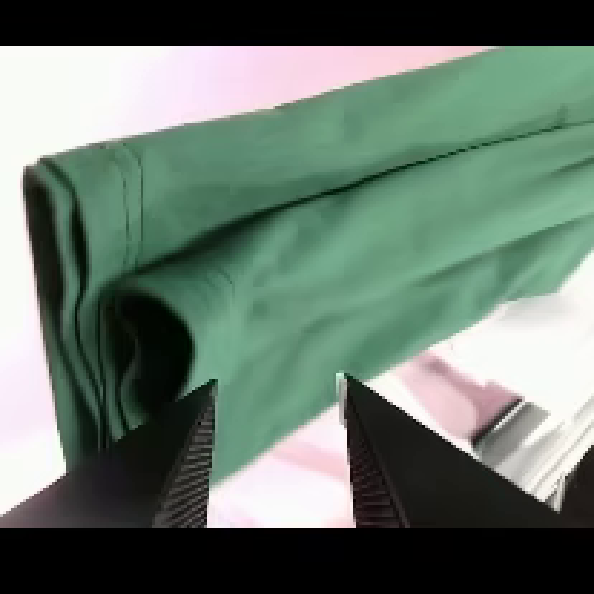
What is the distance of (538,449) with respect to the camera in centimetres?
70.6

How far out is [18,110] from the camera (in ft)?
0.614

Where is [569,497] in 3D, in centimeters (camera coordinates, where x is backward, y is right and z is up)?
(-79.9, 31.2, -23.0)

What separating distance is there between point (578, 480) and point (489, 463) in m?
0.215

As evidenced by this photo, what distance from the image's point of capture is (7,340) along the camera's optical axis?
21.4 centimetres

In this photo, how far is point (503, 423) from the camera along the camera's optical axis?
25.64 inches

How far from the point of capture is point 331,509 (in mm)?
430

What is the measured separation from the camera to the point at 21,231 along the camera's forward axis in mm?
202

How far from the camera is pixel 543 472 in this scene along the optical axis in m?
0.756

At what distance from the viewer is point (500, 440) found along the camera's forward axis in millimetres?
650

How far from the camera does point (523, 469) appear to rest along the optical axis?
2.475ft

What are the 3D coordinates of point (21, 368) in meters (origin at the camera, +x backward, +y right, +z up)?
(-0.222, -0.090, -0.023)

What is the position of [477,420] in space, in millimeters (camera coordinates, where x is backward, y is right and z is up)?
(-602, 157, -107)

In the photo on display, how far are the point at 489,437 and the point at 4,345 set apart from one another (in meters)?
0.518
